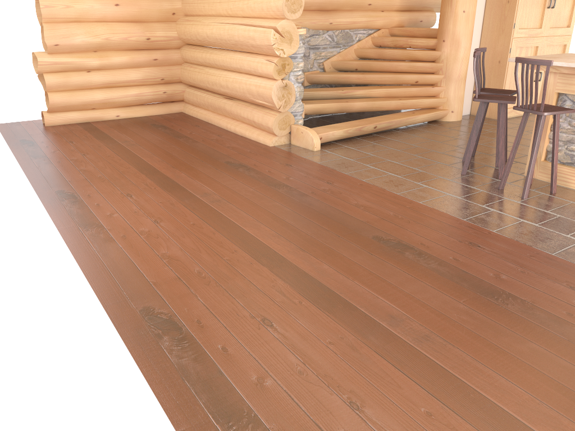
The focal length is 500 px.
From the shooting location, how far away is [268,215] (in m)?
4.52

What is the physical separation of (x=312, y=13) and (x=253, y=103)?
6.32 feet

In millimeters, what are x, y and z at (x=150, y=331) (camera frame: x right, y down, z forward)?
(-797, 673, 2891)

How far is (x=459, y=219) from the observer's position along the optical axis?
14.6ft

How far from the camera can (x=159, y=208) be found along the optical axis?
15.4 feet

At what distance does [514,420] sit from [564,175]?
3.79 meters

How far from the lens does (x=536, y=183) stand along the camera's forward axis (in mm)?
5381

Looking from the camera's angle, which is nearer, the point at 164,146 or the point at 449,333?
the point at 449,333

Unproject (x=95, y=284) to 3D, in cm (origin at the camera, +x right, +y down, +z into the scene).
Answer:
(-131, 47, 339)

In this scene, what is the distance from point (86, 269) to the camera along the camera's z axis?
358 centimetres

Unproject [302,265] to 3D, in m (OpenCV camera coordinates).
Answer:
(0.11, 0.36, 3.64)

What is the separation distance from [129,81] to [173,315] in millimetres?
6502

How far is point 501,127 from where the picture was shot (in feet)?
17.6

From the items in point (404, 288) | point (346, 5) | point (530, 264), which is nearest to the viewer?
point (404, 288)

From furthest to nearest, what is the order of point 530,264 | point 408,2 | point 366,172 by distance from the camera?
1. point 408,2
2. point 366,172
3. point 530,264

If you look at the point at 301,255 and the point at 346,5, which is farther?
the point at 346,5

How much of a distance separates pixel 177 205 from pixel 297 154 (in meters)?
2.18

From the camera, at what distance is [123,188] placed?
521 cm

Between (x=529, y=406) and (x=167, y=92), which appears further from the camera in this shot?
(x=167, y=92)

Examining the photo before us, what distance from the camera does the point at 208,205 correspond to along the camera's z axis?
477 centimetres

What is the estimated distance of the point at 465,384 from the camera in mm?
2478

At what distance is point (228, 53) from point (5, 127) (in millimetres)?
3807

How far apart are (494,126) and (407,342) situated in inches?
246
